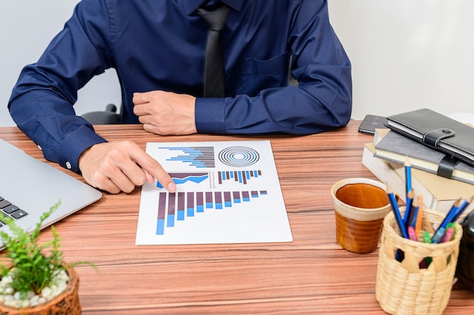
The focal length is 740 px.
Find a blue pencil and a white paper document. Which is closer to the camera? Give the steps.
Blue pencil: pixel (397, 213), depth ≈ 87.0 cm
White paper document: pixel (214, 196), depth ≈ 110.4 cm
Depths: 87.0 < 110.4
Closer to the camera: blue pencil
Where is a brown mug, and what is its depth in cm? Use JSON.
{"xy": [360, 213], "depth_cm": 95.7}
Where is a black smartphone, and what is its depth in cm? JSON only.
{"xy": [372, 124], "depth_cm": 135.5}
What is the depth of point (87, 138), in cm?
121.6
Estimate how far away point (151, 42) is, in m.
1.449
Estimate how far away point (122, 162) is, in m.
1.121
